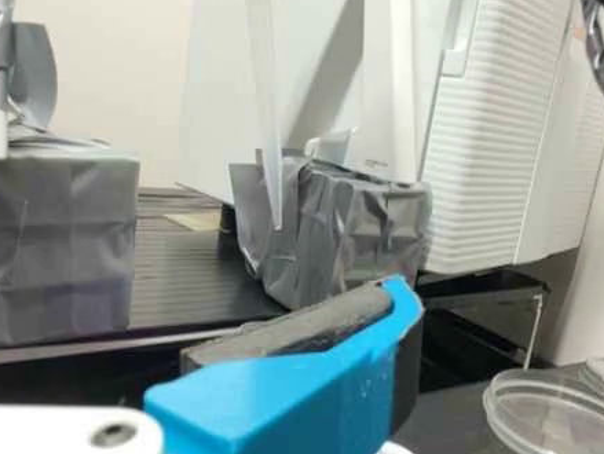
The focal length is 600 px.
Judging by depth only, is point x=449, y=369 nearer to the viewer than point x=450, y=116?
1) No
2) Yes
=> 1
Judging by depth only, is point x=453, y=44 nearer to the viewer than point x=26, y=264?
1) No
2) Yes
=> 1
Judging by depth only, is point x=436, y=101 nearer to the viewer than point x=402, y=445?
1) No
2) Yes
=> 1
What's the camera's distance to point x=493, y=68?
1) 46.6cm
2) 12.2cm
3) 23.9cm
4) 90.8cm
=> 1
